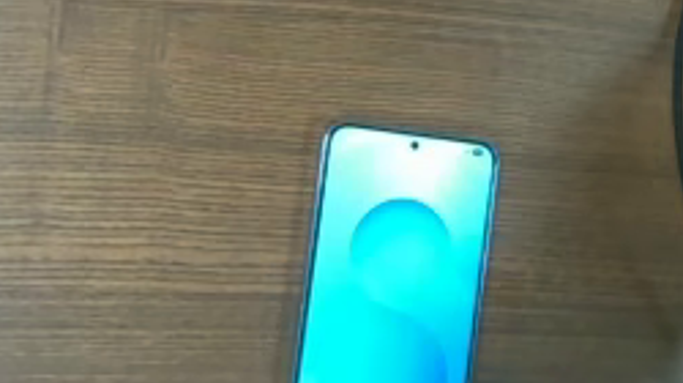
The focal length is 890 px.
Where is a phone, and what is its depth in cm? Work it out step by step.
Position in the image: (405, 184)
Edges: (304, 314), (475, 336)
Size in pixels = √((475 - 304)² + (336 - 314)²) = 172 px
Physical size ≈ 6.8 cm
Depth = focal length · physical size / size in pixels = 890 · 6.8 / 172 = 35.2 cm
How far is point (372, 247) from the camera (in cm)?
33.8
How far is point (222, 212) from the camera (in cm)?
33.2
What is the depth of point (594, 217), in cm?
37.2
